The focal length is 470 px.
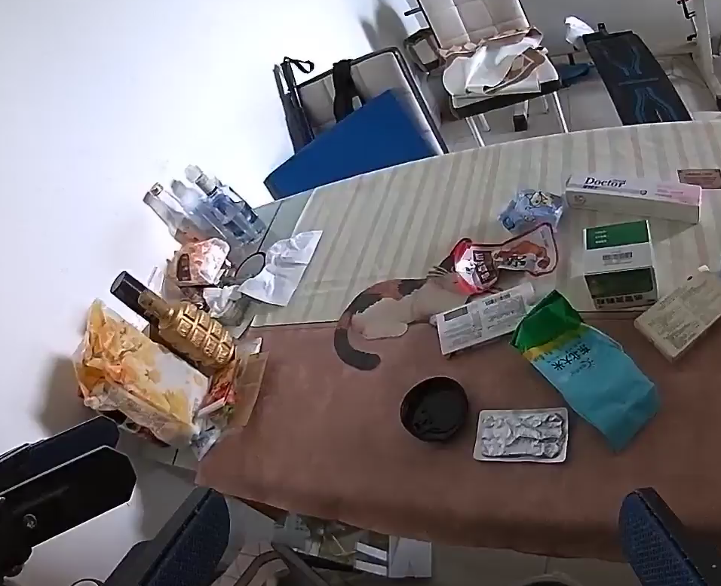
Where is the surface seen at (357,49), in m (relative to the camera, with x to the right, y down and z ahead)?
(-0.046, -1.050, 1.802)

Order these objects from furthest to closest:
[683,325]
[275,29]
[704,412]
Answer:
1. [275,29]
2. [683,325]
3. [704,412]

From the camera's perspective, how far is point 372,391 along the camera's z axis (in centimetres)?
63.9

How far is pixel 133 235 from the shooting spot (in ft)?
3.135

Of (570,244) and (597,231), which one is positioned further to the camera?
(570,244)

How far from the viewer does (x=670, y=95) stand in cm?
149.3

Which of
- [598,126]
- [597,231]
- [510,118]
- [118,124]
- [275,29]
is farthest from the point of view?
[510,118]

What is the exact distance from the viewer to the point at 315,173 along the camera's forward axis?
130.8 cm

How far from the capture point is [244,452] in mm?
698

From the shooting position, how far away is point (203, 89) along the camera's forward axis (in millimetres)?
1134

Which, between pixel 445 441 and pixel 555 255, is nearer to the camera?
pixel 445 441

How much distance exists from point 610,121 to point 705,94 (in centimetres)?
57.2

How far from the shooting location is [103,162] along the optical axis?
2.934 feet

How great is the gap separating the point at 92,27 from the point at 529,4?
6.778 feet

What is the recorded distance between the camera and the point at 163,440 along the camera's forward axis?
76.6cm

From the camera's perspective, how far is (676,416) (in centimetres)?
40.1

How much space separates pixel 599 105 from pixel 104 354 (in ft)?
7.237

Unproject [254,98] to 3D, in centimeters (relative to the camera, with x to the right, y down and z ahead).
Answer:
(-33.1, -59.1, 129.6)

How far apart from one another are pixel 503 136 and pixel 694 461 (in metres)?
1.979

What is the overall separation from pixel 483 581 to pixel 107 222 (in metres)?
1.250

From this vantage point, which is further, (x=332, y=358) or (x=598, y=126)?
(x=598, y=126)

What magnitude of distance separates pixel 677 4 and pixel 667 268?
217.9cm

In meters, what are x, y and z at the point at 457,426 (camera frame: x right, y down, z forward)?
(0.116, 0.160, 0.533)
